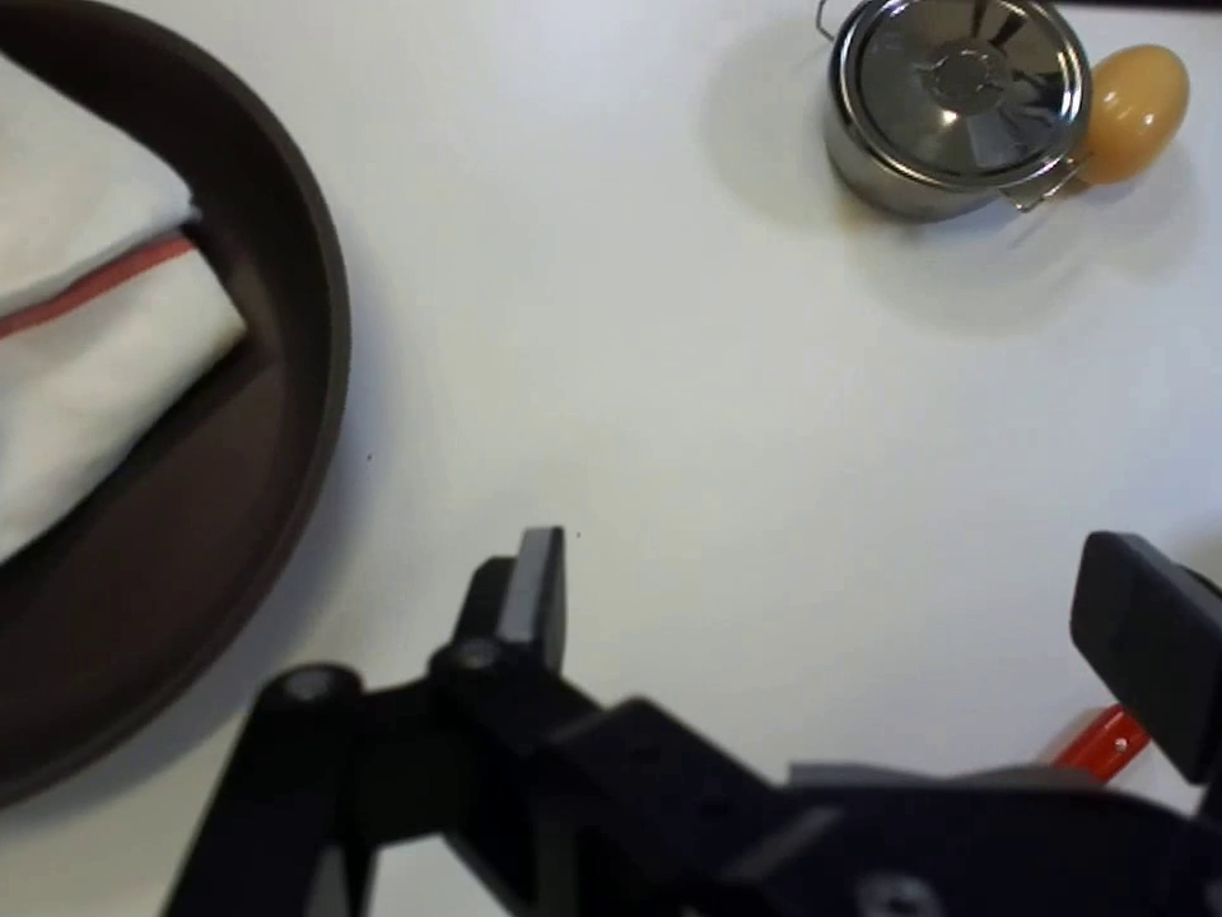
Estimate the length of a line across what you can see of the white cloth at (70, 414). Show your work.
True span ≈ 6.4 cm
Endpoints: (2, 336), (115, 466)
Span in pixels = √((115 − 2)² + (466 − 336)²) = 172 px
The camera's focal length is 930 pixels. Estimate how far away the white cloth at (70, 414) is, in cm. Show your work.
Depth = focal length × true span / span in pixels = 930 × 6.4 / 172 = 34.6 cm
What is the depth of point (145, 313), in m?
0.376
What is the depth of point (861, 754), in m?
0.355
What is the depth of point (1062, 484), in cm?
37.8
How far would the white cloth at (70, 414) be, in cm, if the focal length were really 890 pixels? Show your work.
Depth = focal length × true span / span in pixels = 890 × 6.4 / 172 = 33.1 cm
